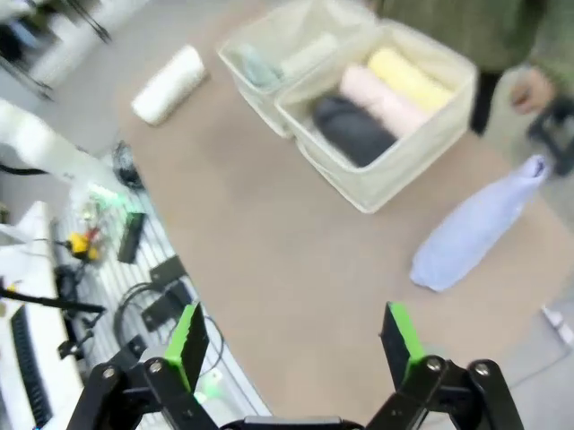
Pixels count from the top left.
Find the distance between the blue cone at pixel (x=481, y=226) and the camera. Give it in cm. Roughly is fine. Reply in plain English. Looking through the camera, the blue cone at pixel (x=481, y=226) is about 37 cm away.
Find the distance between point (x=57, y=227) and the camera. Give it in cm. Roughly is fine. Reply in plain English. Looking through the camera, point (x=57, y=227) is about 100 cm away.
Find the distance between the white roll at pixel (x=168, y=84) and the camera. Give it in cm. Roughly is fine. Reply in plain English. Looking through the camera, the white roll at pixel (x=168, y=84) is about 74 cm away.
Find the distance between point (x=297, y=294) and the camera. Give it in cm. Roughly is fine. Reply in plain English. Looking through the camera, point (x=297, y=294) is about 54 cm away.
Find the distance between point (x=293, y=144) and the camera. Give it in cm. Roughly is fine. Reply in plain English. Looking through the camera, point (x=293, y=144) is about 64 cm away.
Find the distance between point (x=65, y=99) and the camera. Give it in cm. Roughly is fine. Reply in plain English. Looking through the camera, point (x=65, y=99) is about 290 cm away.
